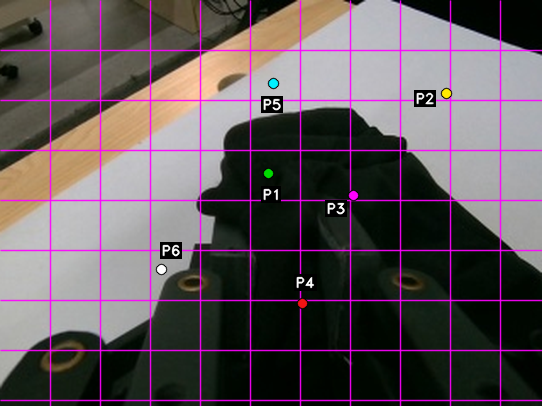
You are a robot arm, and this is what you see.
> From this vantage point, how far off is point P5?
41 cm
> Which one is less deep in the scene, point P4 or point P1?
point P4
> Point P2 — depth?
40 cm
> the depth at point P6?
28 cm
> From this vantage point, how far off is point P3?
13 cm
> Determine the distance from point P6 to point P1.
18 cm
